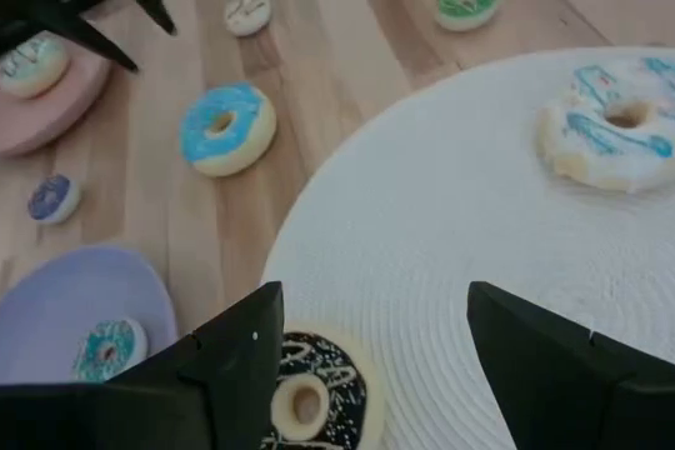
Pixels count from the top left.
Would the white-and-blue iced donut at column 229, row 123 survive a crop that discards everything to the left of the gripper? No.
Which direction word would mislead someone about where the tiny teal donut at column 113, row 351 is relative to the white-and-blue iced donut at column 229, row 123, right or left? Right.
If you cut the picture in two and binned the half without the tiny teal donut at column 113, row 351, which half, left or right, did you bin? Right.
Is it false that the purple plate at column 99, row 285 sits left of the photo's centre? No.
